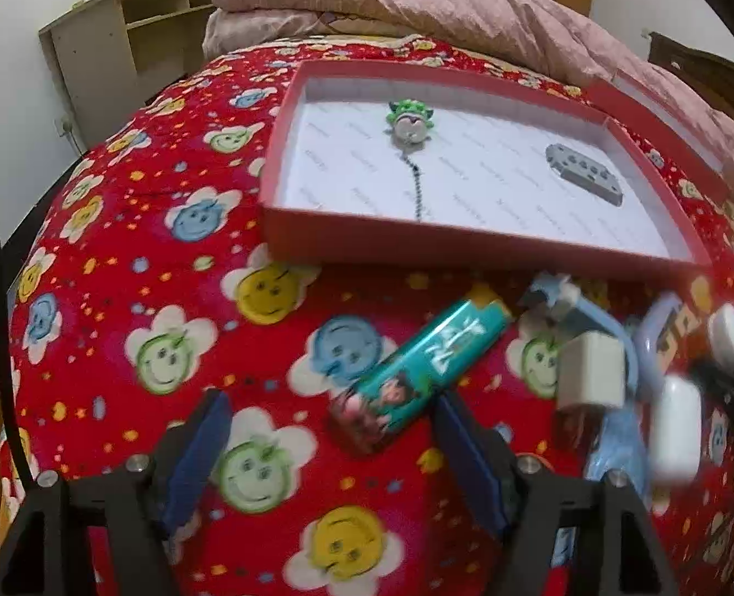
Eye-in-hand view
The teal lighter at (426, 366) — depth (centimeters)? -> 11.6
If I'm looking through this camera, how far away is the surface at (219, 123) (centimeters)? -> 20.3
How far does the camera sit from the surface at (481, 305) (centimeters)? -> 13.0
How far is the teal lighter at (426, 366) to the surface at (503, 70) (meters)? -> 0.505
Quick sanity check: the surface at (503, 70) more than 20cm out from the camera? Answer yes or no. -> Yes.
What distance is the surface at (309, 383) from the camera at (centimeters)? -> 12.0
